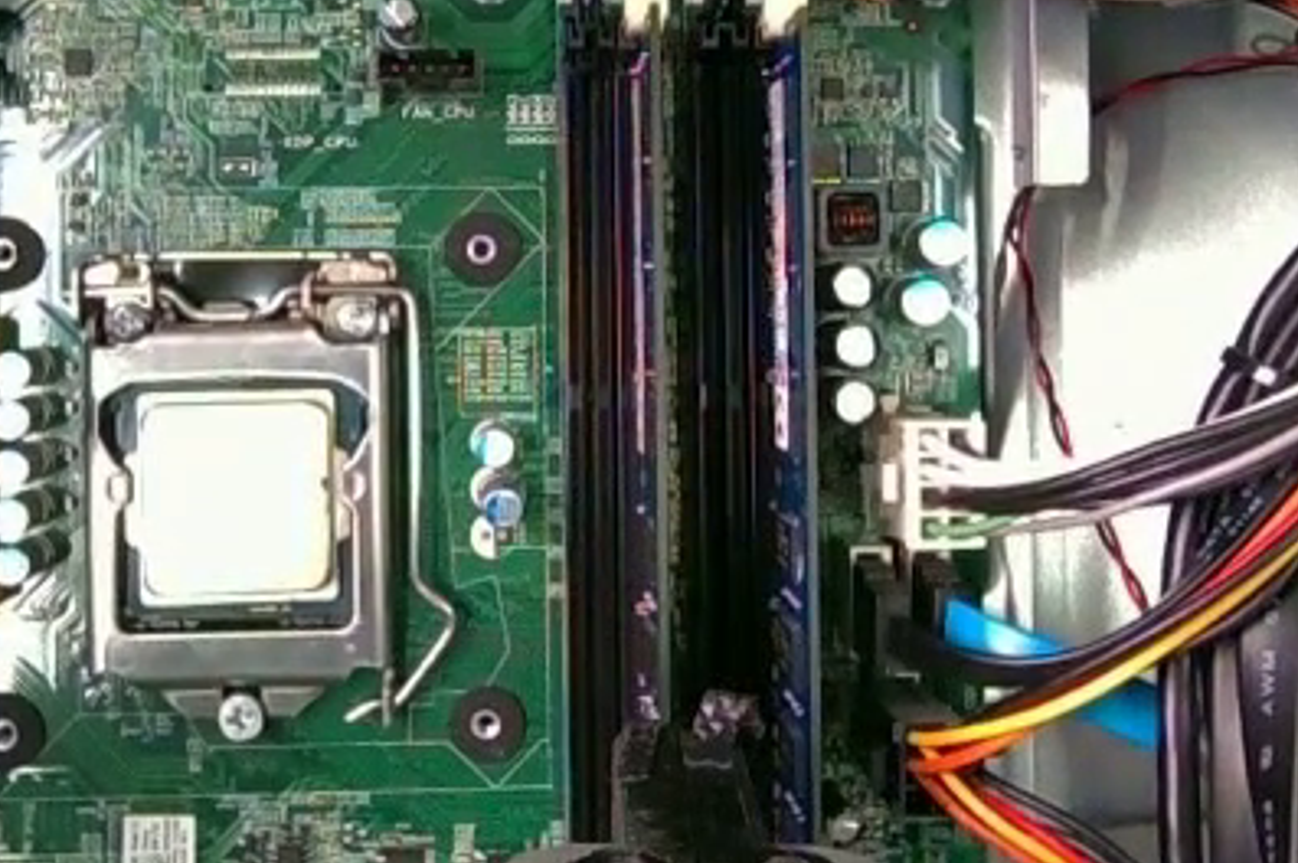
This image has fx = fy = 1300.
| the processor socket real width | 46 mm. |
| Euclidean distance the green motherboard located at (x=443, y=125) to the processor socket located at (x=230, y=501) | 67 mm. |
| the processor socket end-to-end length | 67 mm. |
